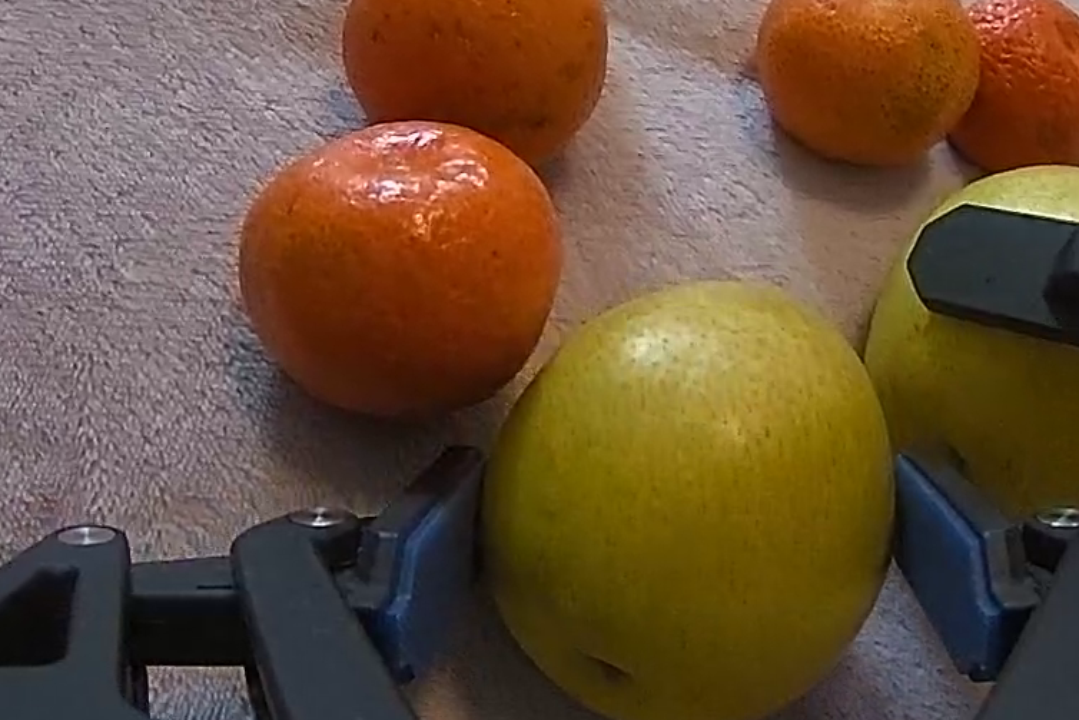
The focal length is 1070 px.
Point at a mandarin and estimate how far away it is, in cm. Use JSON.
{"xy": [397, 262], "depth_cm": 14.4}
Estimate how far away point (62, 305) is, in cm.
14.9
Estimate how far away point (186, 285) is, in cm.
16.0
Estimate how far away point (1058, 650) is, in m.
0.078
